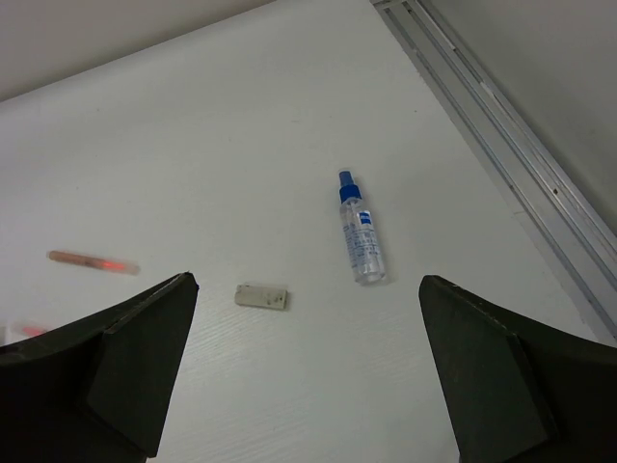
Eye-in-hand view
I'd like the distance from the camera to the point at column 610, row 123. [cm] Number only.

39.3

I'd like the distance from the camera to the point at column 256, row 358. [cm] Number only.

37.7

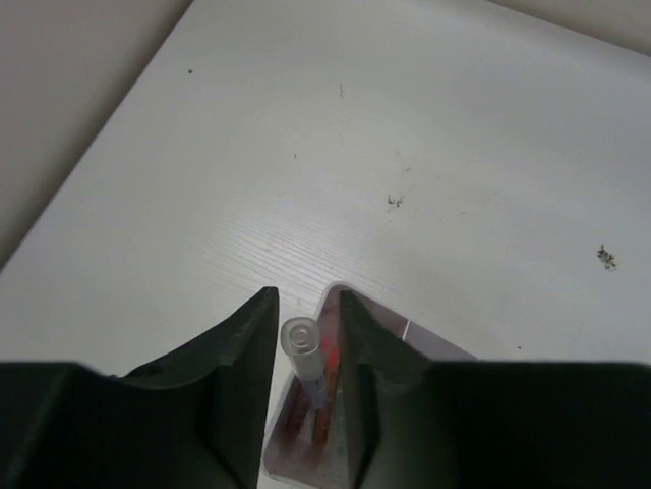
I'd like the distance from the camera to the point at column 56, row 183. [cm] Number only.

36.5

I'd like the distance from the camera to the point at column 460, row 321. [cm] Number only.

33.0

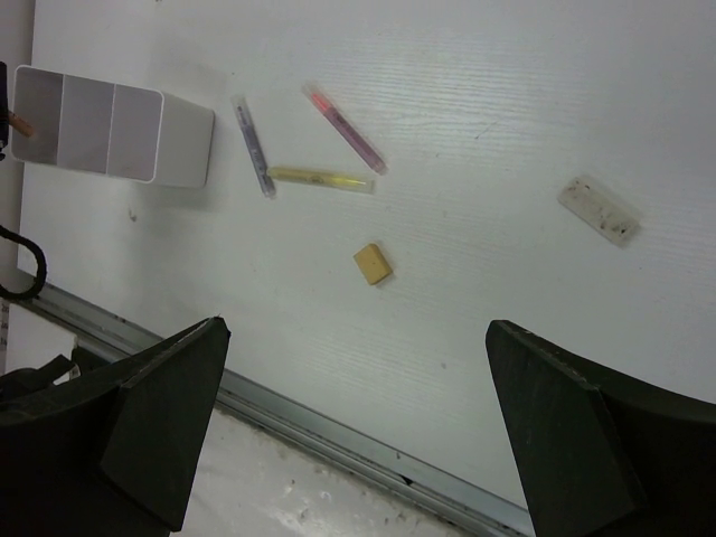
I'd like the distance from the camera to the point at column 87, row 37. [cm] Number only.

59.9

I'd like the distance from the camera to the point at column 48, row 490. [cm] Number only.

6.6

